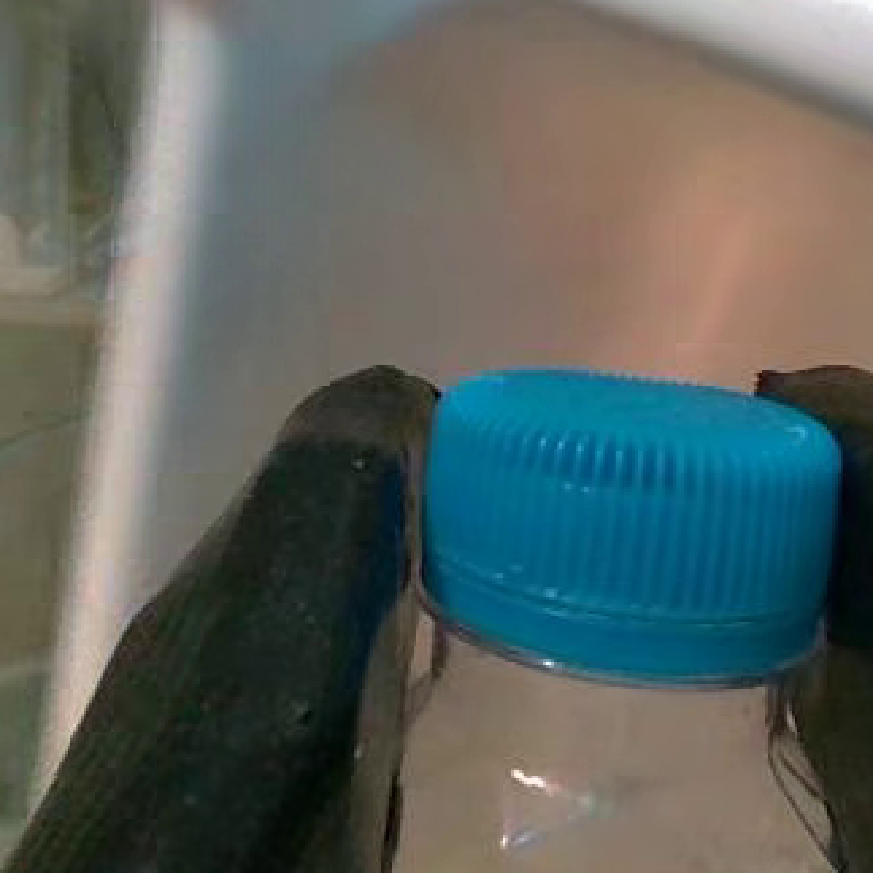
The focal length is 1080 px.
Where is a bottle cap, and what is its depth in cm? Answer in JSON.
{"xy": [631, 520], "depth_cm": 7.2}
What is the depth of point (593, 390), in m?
0.082
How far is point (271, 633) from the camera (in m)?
0.063
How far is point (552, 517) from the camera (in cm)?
7.3
